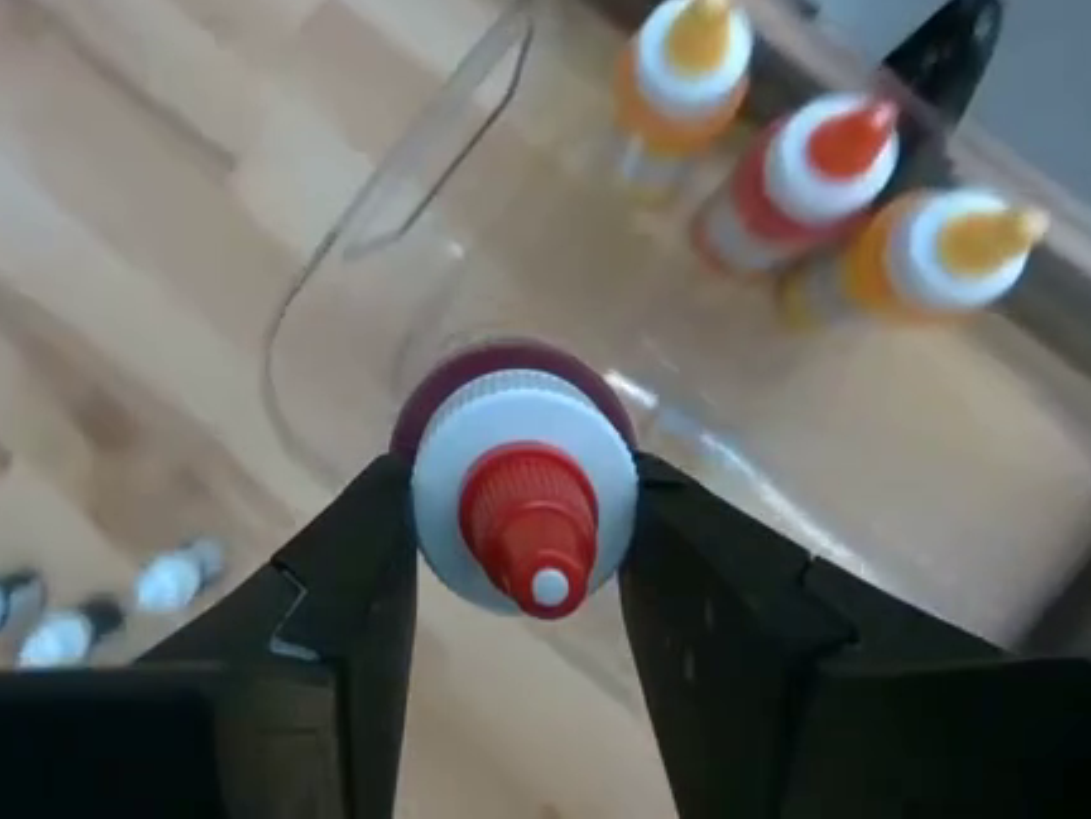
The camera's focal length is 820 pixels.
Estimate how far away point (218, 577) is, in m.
0.308
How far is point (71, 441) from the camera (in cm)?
31.8
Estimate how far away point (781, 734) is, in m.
0.067
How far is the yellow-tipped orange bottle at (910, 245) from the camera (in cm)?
20.5
